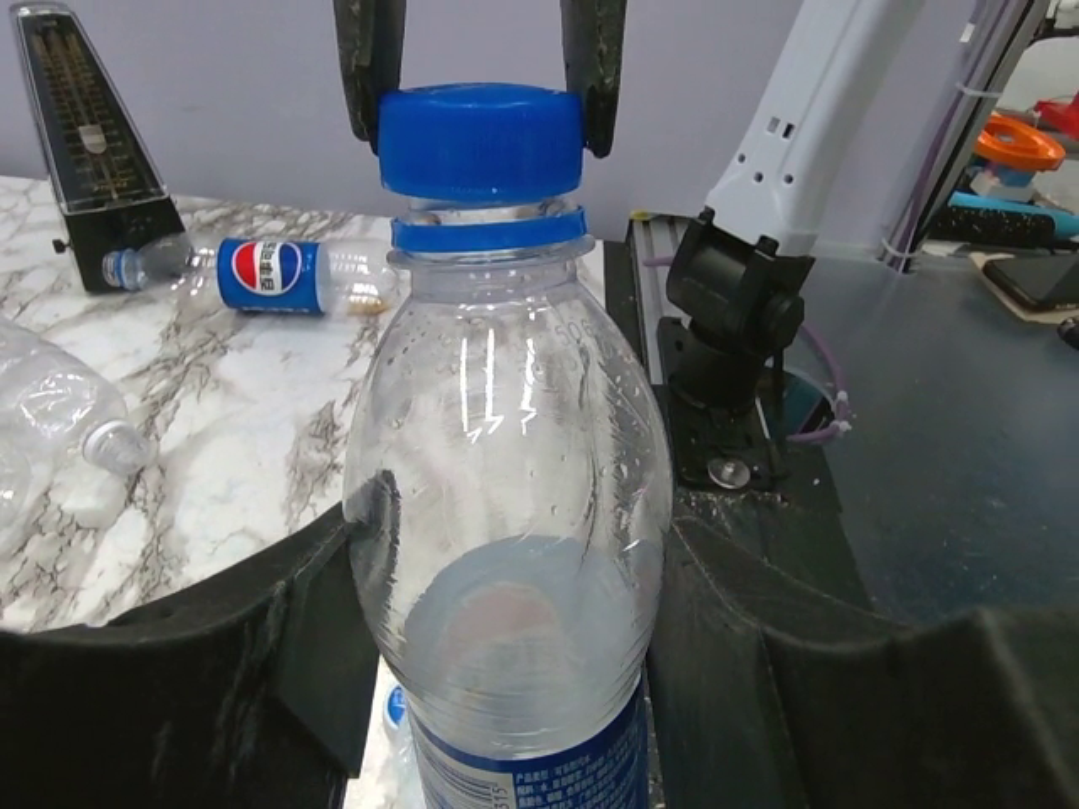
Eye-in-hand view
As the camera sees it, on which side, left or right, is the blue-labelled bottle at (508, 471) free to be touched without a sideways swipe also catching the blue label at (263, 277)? right
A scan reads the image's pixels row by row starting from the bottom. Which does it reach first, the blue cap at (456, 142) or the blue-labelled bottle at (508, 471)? the blue-labelled bottle
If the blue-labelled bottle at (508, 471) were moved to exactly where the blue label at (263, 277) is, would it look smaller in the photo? yes
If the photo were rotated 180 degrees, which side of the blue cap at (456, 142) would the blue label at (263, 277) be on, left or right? right
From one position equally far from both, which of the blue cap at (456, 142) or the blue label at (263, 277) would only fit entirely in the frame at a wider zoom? the blue label
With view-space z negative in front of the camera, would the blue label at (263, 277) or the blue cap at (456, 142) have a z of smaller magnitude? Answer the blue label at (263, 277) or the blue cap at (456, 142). the blue cap
